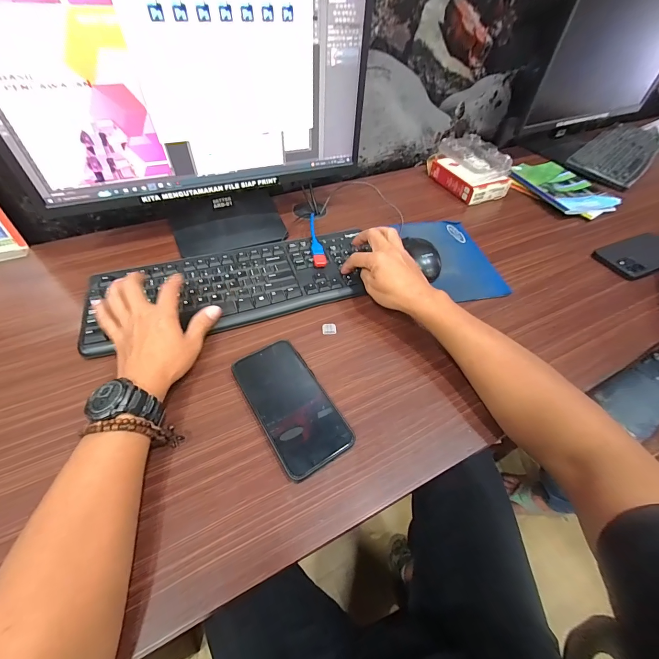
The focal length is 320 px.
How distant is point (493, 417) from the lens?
1.174ft

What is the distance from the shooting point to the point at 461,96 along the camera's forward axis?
2.454ft

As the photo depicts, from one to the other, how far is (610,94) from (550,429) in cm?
120.3

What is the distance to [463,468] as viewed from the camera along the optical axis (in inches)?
22.01

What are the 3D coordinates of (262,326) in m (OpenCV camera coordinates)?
(-0.092, -0.004, 0.437)

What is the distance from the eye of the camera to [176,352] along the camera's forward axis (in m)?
0.353

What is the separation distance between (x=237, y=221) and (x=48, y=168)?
10.37 inches

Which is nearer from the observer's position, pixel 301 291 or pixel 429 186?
pixel 301 291

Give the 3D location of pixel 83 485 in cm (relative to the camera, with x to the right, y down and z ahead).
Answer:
(-19.1, 12.1, 24.7)

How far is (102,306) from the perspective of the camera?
0.382 metres

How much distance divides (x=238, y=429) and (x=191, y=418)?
2.19 inches

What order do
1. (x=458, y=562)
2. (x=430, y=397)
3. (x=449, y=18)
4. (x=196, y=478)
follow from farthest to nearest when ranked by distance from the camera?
(x=449, y=18)
(x=458, y=562)
(x=430, y=397)
(x=196, y=478)

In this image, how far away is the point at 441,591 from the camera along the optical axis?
518 millimetres

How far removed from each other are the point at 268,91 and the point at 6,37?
11.16 inches

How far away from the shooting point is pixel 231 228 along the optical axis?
1.875ft

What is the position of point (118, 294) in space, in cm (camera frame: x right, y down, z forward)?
(-24.9, -4.1, 37.5)

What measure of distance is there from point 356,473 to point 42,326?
0.482 m

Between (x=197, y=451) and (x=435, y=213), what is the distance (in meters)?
0.677

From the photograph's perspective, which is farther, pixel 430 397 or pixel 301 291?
pixel 301 291

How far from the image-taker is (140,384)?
0.316 metres

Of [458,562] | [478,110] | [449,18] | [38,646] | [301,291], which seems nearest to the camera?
[38,646]

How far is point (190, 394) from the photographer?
372 millimetres

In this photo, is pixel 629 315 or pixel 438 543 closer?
pixel 629 315
